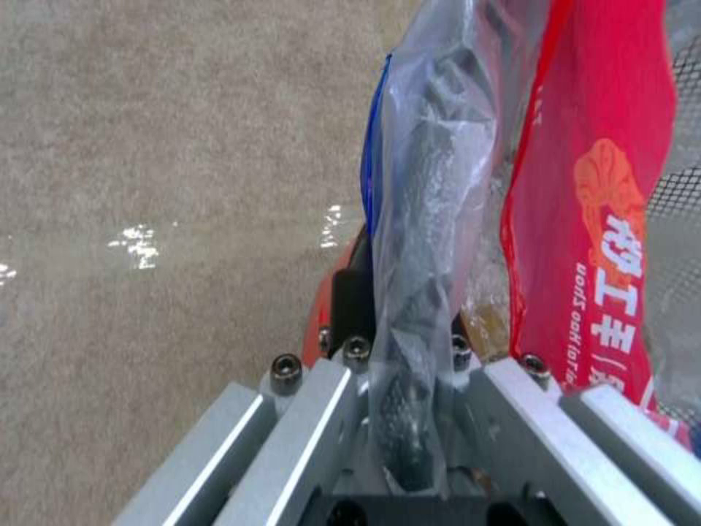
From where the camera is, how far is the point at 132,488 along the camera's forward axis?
0.317 m

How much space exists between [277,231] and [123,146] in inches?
7.91

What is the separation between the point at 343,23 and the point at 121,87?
13.11 inches

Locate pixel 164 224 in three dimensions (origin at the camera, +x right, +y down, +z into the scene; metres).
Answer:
(-0.209, -0.031, 0.404)

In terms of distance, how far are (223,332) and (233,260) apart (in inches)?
2.50

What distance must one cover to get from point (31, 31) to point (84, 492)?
1.442 feet

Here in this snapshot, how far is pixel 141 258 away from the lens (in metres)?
0.386

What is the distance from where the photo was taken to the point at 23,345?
0.337m

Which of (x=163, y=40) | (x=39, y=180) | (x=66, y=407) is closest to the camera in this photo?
(x=66, y=407)

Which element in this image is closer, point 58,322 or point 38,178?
point 58,322

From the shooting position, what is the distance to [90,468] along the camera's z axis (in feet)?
1.035

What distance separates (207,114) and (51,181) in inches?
7.14

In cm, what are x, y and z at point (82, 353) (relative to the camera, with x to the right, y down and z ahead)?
(-26.0, 6.7, 34.5)

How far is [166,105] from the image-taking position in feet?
1.506

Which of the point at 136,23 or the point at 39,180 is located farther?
the point at 136,23

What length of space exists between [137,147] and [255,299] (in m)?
0.207

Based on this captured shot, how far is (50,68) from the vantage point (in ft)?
1.460

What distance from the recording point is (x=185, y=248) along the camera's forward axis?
399 mm

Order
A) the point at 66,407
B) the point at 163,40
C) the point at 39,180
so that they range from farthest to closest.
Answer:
the point at 163,40
the point at 39,180
the point at 66,407

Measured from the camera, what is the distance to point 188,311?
37.7 centimetres

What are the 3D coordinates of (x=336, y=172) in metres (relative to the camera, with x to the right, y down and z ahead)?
(-0.017, -0.090, 0.476)

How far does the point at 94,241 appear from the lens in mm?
382

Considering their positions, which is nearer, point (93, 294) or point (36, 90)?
point (93, 294)
